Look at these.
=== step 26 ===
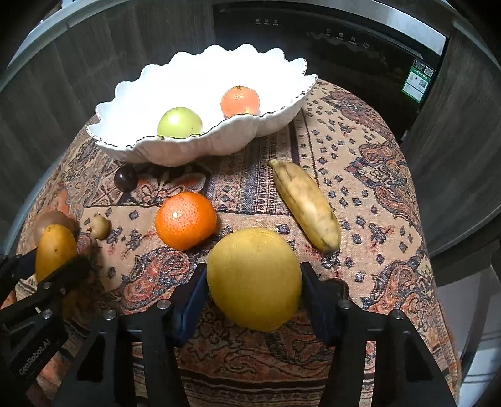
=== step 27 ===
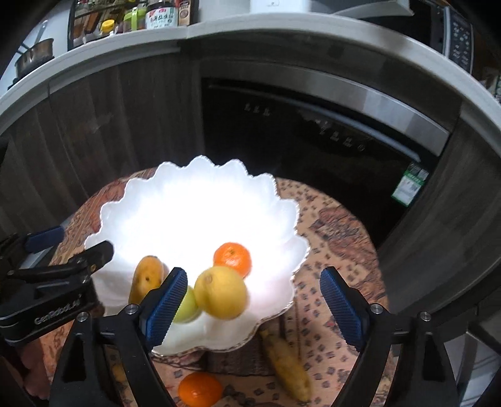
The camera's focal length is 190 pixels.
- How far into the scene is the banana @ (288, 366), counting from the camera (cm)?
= 15
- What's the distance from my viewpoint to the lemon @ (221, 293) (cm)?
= 16
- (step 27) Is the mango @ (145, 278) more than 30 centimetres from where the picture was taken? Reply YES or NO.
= NO
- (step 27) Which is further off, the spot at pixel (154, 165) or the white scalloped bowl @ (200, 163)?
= spot at pixel (154, 165)
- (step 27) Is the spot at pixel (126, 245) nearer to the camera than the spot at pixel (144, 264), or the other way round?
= spot at pixel (144, 264)
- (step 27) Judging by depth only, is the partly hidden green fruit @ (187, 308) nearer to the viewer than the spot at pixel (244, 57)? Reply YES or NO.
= YES
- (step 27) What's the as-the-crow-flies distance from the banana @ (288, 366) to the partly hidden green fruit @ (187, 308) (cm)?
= 12
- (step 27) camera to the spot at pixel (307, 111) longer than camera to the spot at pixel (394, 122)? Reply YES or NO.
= YES
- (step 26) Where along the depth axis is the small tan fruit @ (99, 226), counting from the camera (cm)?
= 14
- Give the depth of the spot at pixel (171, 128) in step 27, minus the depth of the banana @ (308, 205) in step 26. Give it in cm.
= 36
